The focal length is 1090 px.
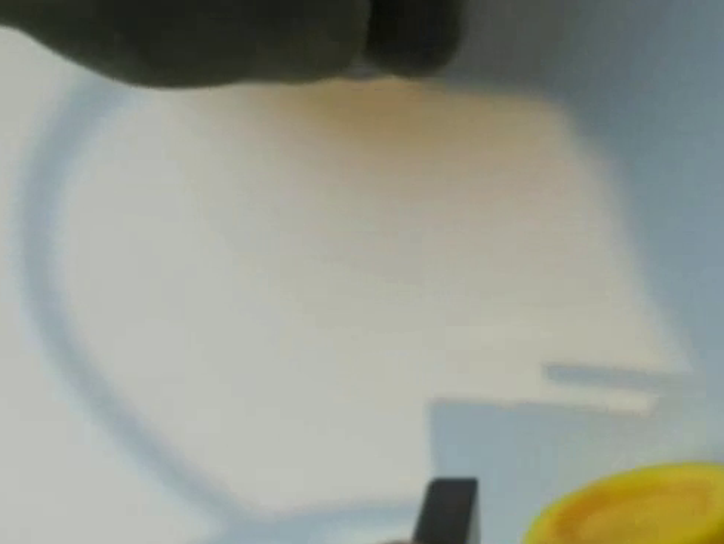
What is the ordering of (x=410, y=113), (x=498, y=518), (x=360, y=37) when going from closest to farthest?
(x=360, y=37) → (x=410, y=113) → (x=498, y=518)

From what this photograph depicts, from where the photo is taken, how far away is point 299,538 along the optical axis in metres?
0.216

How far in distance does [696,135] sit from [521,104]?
28 millimetres

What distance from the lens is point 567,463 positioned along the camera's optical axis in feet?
0.617

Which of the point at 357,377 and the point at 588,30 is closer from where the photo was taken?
the point at 588,30

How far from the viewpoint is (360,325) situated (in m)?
0.194

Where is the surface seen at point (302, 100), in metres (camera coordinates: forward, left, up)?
(0.184, 0.009, 0.027)

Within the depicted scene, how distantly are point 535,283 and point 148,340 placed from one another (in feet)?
0.246

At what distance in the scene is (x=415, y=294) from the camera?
0.188 m

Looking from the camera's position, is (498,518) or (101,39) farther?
(498,518)

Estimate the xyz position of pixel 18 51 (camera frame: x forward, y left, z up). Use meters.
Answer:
(0.200, 0.056, 0.036)

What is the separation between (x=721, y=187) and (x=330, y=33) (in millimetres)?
63

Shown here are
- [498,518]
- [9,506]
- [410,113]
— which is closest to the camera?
[410,113]

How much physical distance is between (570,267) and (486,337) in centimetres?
2.0

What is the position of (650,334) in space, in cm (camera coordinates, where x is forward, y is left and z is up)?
(17.4, -4.7, -1.0)

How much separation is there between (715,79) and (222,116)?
8.1cm

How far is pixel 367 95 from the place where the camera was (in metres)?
0.179

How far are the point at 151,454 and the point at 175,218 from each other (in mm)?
50

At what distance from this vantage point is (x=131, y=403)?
0.218 metres

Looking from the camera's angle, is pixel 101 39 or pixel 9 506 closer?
pixel 101 39

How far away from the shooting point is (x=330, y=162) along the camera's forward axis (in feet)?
0.609

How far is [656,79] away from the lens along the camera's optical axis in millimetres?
161

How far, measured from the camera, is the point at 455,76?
6.79 inches
